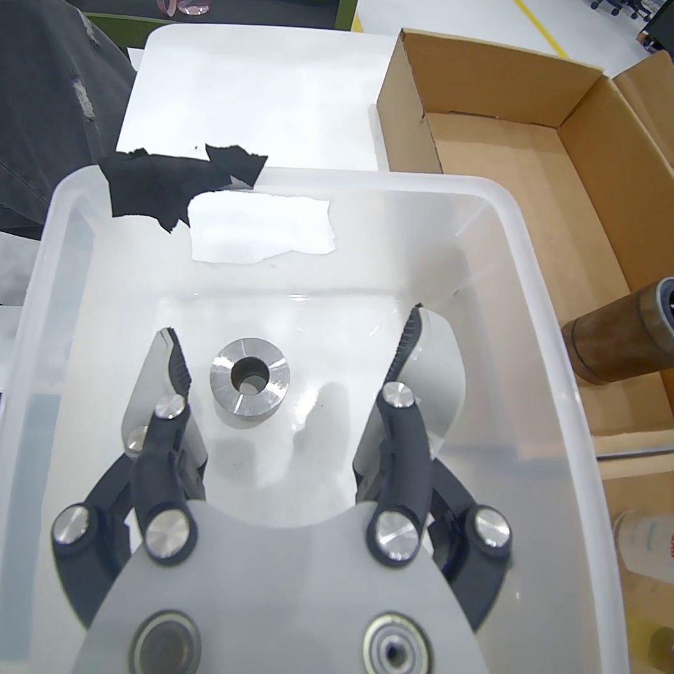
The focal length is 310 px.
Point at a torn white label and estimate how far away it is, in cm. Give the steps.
Location: (237, 228)
Endpoints: (190, 227), (330, 227)
Apparent size = 330 - 190 = 140 px
True size ≈ 7.1 cm
Depth = focal length · true size / apparent size = 310 · 7.1 / 140 = 15.7 cm
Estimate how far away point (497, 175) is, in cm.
27.2
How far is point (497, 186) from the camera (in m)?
0.135
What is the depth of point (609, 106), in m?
0.250
